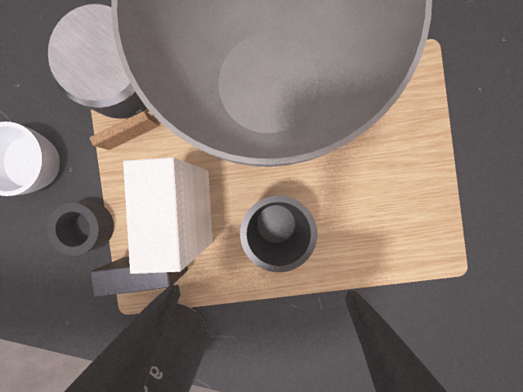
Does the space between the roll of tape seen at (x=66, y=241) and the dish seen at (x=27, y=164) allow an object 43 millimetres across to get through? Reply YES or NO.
NO.
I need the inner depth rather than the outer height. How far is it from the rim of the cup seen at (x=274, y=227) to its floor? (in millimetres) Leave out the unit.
48
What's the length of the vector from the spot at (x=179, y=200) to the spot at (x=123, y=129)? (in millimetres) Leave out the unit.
106
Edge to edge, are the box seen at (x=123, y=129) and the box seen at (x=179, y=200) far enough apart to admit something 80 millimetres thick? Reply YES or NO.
NO.
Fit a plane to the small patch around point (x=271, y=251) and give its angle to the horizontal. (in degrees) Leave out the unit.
82
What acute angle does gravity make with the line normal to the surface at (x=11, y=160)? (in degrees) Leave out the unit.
0
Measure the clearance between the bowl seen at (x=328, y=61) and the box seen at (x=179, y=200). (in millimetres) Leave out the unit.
13
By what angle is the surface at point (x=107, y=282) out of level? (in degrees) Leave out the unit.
0
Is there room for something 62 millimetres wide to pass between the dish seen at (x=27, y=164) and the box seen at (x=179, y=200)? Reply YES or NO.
YES.
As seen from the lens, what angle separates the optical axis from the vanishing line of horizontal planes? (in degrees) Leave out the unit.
88
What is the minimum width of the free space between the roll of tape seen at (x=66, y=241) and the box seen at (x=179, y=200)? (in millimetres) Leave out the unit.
66
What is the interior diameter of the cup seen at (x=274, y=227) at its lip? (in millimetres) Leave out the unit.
45
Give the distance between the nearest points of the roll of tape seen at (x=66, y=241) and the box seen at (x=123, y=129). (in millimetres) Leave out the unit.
53
